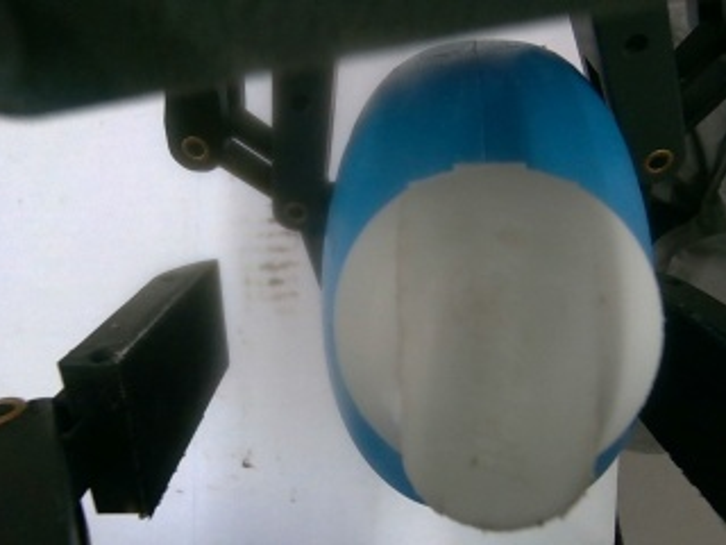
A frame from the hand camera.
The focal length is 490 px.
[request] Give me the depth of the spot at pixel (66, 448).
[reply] Approximately 79 mm
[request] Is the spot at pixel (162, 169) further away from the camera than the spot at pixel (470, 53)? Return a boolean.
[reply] True
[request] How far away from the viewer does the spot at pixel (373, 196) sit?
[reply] Approximately 65 mm
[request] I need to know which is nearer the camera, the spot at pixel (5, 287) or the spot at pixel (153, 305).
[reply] The spot at pixel (153, 305)
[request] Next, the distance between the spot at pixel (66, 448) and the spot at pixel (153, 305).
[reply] Approximately 33 mm
